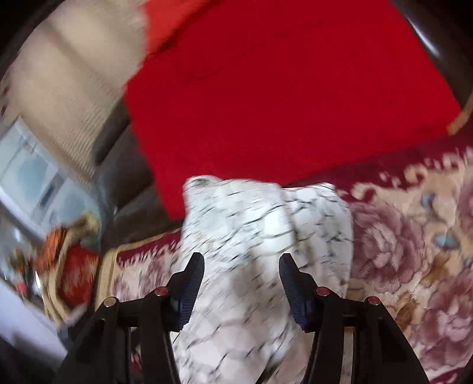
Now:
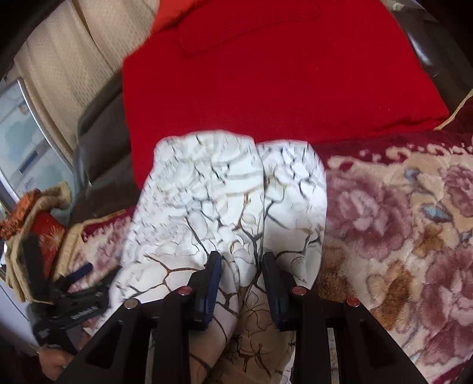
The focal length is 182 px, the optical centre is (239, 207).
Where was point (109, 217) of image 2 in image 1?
[144, 242]
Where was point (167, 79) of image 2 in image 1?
[177, 107]
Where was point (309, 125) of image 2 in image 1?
[329, 143]
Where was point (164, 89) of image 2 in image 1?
[176, 117]
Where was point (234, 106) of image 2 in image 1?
[253, 130]
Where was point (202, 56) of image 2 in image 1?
[208, 77]
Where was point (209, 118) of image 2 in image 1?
[229, 145]
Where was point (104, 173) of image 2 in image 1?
[129, 200]
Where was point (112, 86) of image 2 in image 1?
[119, 114]
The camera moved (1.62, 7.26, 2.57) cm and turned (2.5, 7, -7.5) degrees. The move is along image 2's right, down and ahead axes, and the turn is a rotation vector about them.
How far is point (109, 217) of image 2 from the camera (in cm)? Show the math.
Match in image 1: (144, 242)
Lens distortion: too large to triangulate
Depth: about 51.7 cm
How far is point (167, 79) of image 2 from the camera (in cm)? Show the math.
Match in image 1: (177, 107)
Lens distortion: too large to triangulate
Depth: about 36.4 cm
